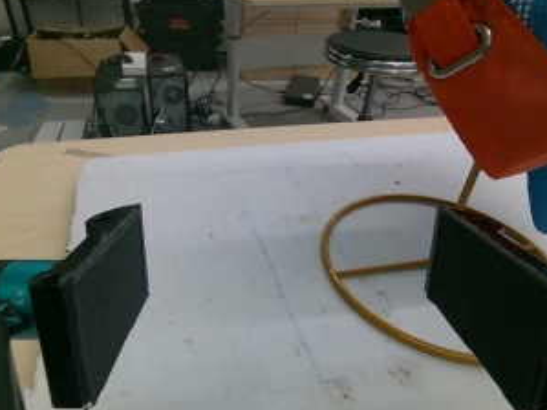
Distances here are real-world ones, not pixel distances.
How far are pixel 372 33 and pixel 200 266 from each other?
1230 mm

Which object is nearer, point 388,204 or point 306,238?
point 306,238

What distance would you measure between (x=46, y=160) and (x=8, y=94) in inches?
93.72

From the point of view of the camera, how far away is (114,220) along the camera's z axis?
8.7 cm

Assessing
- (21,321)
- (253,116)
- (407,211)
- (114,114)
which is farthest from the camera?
(253,116)

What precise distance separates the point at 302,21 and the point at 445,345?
8.082 feet

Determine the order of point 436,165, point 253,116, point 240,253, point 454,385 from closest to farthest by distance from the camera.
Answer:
point 454,385, point 240,253, point 436,165, point 253,116

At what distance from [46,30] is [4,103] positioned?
53.9 cm

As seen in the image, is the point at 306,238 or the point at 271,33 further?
the point at 271,33

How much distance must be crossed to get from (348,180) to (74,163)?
0.907 ft

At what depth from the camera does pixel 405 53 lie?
1.106 m

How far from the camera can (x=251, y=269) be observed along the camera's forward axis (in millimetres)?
264

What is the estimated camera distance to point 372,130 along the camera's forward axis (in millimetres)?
482

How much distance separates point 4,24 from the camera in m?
2.616

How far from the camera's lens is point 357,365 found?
21.1 cm

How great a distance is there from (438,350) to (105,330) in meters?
0.196

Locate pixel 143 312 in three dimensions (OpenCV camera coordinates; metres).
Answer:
(-0.077, 0.063, 0.229)

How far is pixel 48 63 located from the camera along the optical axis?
2.205 meters

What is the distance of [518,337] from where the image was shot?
0.072 m

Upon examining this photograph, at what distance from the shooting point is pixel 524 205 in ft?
1.158

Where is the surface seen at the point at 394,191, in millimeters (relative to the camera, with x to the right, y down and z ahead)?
(106, -12, 358)

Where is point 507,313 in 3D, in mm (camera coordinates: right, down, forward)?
(43, 20, 74)

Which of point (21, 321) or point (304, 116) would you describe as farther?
point (304, 116)
